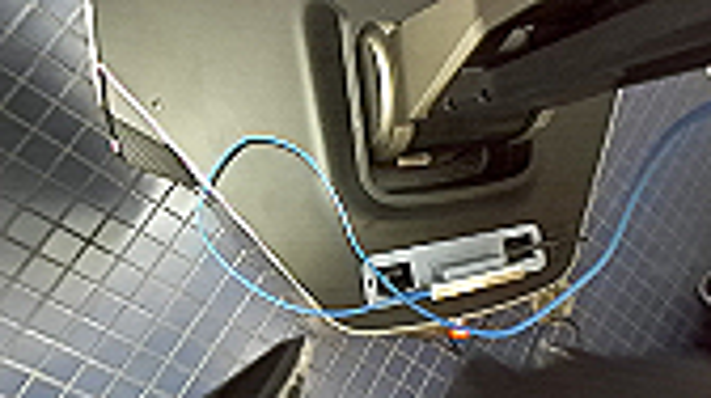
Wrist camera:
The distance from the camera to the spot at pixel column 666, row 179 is 993 mm.
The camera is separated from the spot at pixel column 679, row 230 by 1017 mm.
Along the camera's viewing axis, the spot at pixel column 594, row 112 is 473 mm out.
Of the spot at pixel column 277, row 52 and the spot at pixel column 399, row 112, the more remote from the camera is the spot at pixel column 277, row 52.
